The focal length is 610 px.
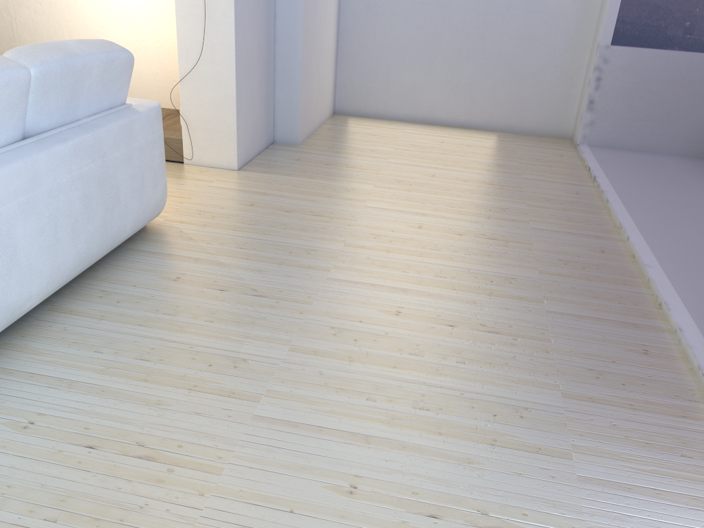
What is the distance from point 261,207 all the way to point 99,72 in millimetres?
1097

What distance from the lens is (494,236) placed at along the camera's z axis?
306 cm

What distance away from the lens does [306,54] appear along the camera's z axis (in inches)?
166

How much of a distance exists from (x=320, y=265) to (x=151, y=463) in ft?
4.13

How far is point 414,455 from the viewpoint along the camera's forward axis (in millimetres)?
1644

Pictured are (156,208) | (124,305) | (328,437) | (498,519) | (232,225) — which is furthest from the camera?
(232,225)

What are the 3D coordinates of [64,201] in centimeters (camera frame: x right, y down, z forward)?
(-100, -22, 212)

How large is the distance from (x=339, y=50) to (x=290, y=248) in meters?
2.96

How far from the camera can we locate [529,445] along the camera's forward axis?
1708 millimetres

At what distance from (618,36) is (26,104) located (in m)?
8.03

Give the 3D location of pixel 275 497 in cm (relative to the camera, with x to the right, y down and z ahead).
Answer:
(-19, 57, 149)

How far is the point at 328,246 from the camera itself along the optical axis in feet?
9.29

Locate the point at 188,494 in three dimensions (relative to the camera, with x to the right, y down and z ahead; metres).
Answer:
(-0.40, 0.56, 1.48)

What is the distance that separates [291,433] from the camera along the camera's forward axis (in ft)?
5.55

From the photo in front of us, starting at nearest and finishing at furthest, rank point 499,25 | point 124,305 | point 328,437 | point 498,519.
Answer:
point 498,519, point 328,437, point 124,305, point 499,25

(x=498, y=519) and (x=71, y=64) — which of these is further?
(x=71, y=64)

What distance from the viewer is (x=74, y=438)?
1.62 m

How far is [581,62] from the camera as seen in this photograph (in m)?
4.85

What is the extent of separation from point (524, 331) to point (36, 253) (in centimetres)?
172

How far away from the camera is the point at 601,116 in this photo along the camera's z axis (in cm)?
468

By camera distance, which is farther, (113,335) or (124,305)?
(124,305)

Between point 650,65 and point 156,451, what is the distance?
4.40 meters

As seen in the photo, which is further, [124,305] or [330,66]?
[330,66]
